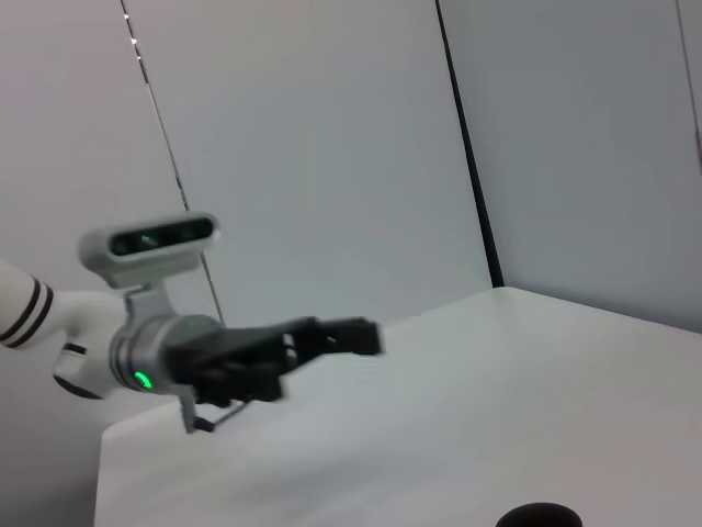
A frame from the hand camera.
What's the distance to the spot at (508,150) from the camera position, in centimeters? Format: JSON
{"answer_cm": 88.3}
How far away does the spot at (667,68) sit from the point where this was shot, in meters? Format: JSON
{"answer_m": 0.622}
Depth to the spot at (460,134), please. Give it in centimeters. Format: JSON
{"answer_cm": 94.4}
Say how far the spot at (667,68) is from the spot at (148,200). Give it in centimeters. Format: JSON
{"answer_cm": 57.5}
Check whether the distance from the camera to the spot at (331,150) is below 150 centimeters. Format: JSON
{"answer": true}
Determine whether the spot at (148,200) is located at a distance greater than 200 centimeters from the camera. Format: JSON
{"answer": false}
